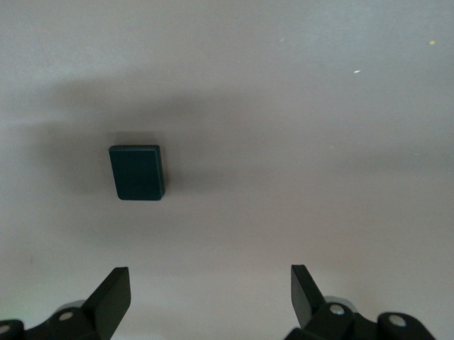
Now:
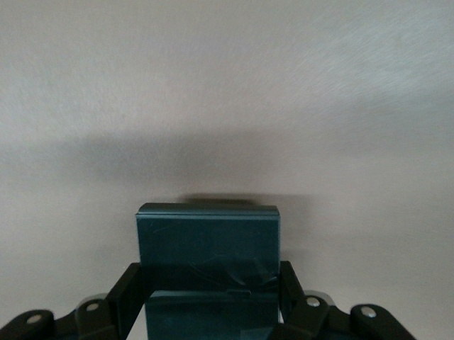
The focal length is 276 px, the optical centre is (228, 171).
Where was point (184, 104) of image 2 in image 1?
[124, 100]
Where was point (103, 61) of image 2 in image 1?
[90, 82]
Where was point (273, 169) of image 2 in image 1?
[161, 127]
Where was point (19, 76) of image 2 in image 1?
[55, 87]
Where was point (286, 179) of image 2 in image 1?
[167, 131]
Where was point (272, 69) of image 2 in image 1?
[156, 86]
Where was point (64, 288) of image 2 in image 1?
[81, 179]
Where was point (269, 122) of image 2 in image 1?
[158, 108]
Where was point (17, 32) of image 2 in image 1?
[53, 69]
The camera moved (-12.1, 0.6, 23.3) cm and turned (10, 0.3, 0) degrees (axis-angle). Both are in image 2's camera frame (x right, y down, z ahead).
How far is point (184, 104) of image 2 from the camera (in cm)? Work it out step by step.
Same point in image 1: (124, 100)
Lens distortion: small
With the camera's turn undone = (124, 100) rotated by (-10, -0.3, 0) degrees = (125, 150)
Shift in x = 125 - 184 = -59 px
Pixels from centre = 125 - 228 = -103 px
Depth = (focal length * move right - pixels from centre * move ahead) / shift = (276 * (-12.1) - (-103) * 23.3) / (-59) = (-3339.6 - (-2399.9)) / (-59) = -939.7 / (-59) = 15.9 cm
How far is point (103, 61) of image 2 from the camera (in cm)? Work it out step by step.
Same point in image 1: (90, 82)
Lens distortion: small
With the camera's turn undone = (90, 82) rotated by (-10, -0.3, 0) degrees = (94, 133)
Shift in y = 133 - 61 = 72 px
Pixels from centre = 133 - 171 = -38 px
Depth = (focal length * move down - pixels from centre * move ahead) / shift = (276 * 0.6 - (-38) * 23.3) / 72 = (165.6 - (-885.4)) / 72 = 1051 / 72 = 14.6 cm
